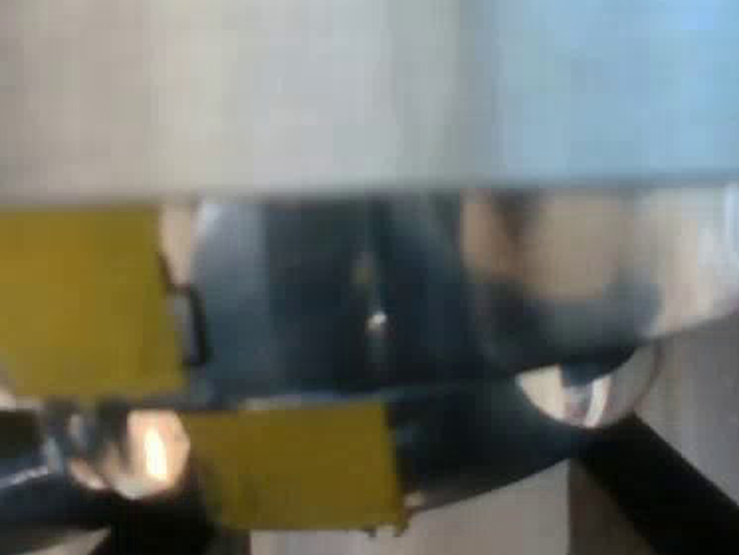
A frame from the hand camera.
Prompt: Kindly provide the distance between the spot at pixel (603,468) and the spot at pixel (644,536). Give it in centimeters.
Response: About 1.2 cm.

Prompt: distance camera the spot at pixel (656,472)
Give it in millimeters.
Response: 95 mm.

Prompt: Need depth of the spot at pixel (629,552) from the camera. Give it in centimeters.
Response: Approximately 8.9 cm.

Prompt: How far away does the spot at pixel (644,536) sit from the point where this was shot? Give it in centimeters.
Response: I'd say 8.5 cm.

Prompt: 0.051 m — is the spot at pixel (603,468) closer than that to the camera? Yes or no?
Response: No

